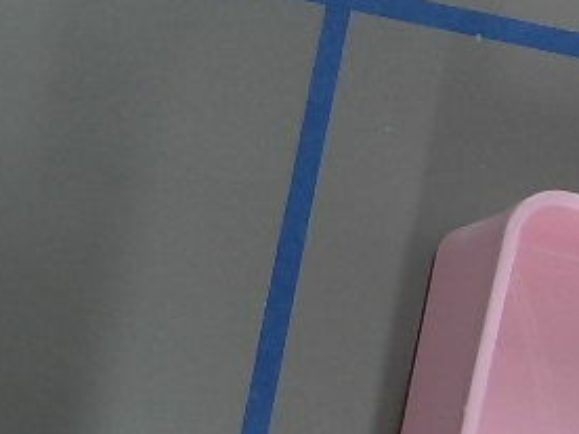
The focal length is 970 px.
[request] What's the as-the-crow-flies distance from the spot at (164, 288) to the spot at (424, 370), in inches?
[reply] 3.9
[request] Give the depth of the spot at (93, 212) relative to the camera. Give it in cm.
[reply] 36.8
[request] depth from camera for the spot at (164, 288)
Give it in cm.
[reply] 37.1
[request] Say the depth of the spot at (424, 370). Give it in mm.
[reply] 356
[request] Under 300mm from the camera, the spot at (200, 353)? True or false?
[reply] False.
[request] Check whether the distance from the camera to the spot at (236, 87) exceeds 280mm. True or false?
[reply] True.
